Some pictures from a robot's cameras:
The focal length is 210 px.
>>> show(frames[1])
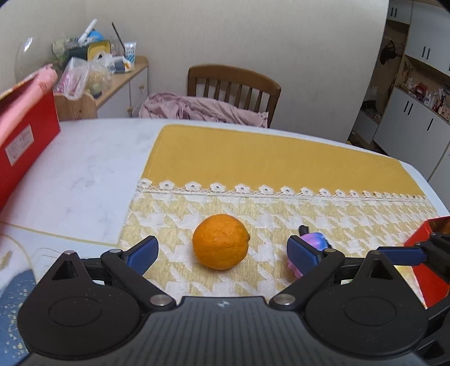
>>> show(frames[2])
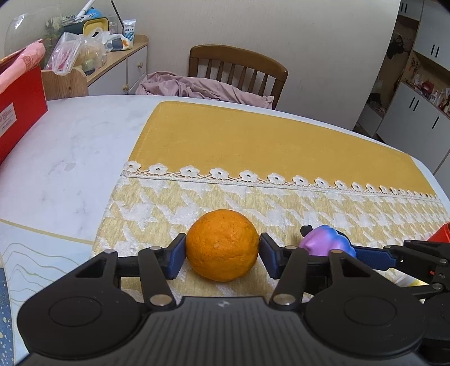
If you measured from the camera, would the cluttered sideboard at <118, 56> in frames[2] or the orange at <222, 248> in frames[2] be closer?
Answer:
the orange
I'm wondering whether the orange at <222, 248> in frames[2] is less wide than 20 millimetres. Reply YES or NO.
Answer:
NO
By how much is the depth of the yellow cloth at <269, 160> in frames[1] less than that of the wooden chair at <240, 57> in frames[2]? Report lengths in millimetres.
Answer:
439 millimetres
